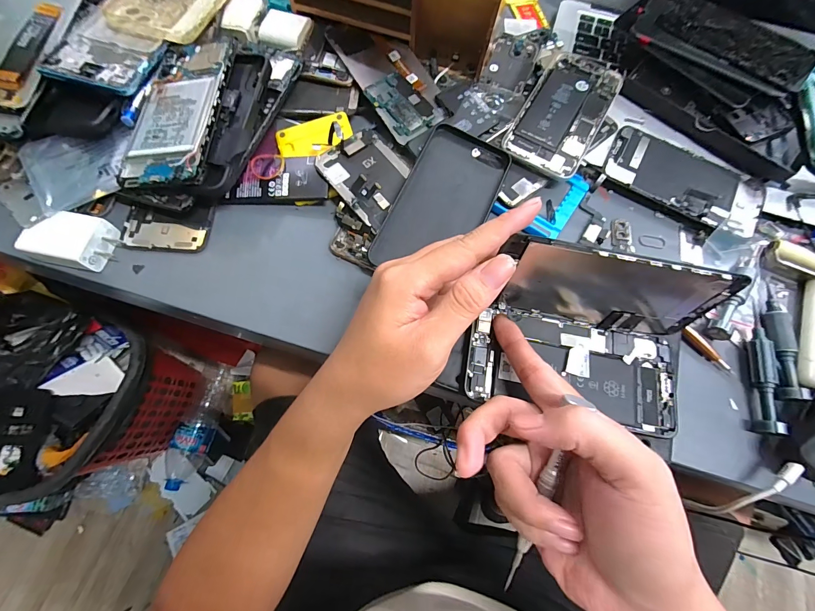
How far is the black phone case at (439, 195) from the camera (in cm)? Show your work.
Opposite edges: (452, 127), (376, 266)
Real span parallel to the image plane: about 14.0 cm
Span in pixels = sqrt((452 - 376)^2 + (266 - 127)^2) = 158 px
Focal length: about 350 px
Distance from the camera = focal length * real span / span in pixels = 350 * 14.0 / 158 = 31.0 cm
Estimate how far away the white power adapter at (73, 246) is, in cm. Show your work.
Opposite edges: (23, 229), (115, 249)
Real span parallel to the image plane: about 7.7 cm
Span in pixels = sqrt((115 - 23)^2 + (249 - 229)^2) = 94 px
Distance from the camera = focal length * real span / span in pixels = 350 * 7.7 / 94 = 28.7 cm
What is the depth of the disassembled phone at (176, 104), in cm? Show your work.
Opposite edges: (202, 44), (159, 184)
Real span parallel to the image plane: about 12.4 cm
Span in pixels = sqrt((202 - 159)^2 + (184 - 44)^2) = 146 px
Distance from the camera = focal length * real span / span in pixels = 350 * 12.4 / 146 = 29.7 cm
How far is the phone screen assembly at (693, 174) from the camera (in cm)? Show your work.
Opposite edges: (610, 149), (758, 215)
Real span parallel to the image plane: about 15.5 cm
Span in pixels = sqrt((758 - 610)^2 + (215 - 149)^2) = 162 px
Distance from the camera = focal length * real span / span in pixels = 350 * 15.5 / 162 = 33.5 cm
